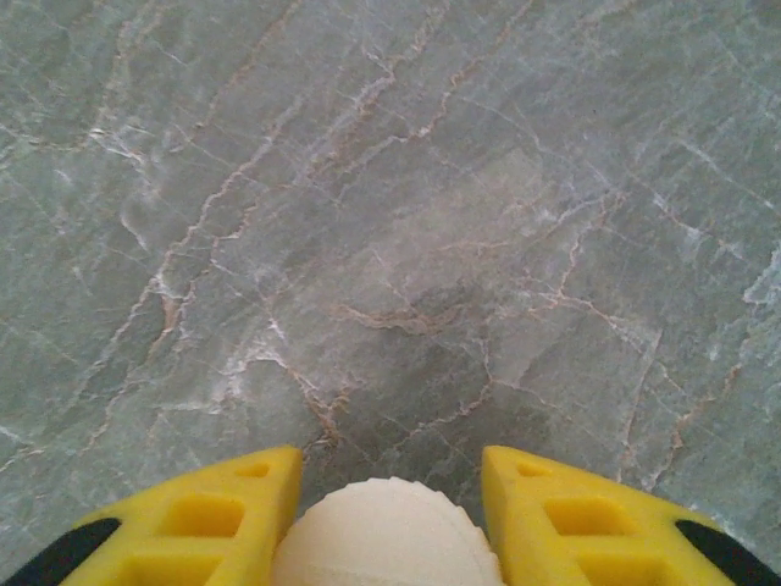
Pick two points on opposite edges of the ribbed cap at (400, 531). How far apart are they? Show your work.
Physical span ≈ 3.2 cm
Edges: (288, 531), (482, 531)
Span in pixels = 482 − 288 = 194 px
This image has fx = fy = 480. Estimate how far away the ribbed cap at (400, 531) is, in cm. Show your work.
Depth = focal length × physical span ÷ span in pixels = 480 × 3.2 ÷ 194 = 7.9 cm
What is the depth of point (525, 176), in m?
0.115
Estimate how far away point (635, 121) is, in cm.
11.4
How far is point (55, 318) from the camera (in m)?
0.122
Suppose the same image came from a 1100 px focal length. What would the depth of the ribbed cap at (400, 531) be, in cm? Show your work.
Depth = focal length × physical span ÷ span in pixels = 1100 × 3.2 ÷ 194 = 18.1 cm
